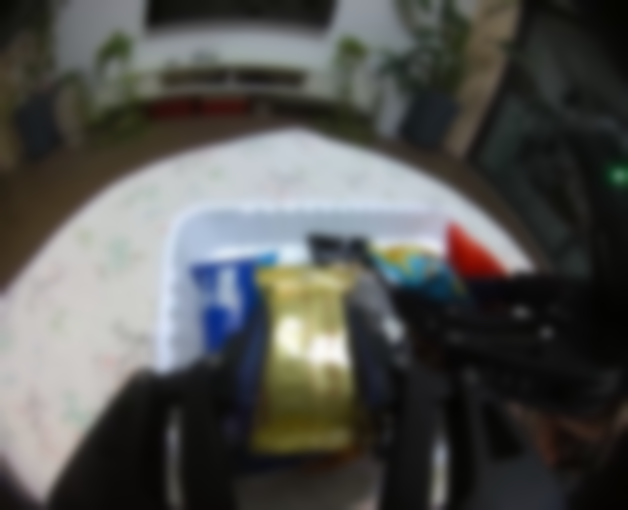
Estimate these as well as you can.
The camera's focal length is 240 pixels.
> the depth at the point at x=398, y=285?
139 millimeters
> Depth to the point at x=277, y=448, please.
66 millimeters
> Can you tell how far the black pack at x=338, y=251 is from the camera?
157 millimeters
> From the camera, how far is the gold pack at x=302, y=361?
88 millimeters
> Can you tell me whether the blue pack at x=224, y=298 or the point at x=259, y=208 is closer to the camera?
the blue pack at x=224, y=298
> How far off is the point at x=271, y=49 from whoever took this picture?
1311 millimeters
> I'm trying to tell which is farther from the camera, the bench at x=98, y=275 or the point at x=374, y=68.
the point at x=374, y=68
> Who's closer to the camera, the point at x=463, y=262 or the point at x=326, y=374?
the point at x=326, y=374
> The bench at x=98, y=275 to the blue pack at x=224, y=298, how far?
122 millimeters
